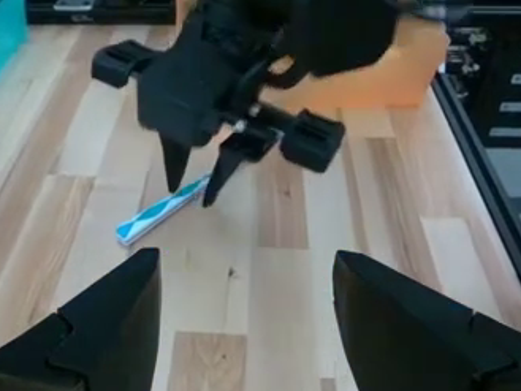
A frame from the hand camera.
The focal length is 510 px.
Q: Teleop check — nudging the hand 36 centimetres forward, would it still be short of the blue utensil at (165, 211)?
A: No.
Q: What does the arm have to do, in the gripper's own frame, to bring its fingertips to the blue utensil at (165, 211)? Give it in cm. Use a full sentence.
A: It's 3.8 centimetres left, 10.3 centimetres down and 27.3 centimetres forward in the gripper's frame.
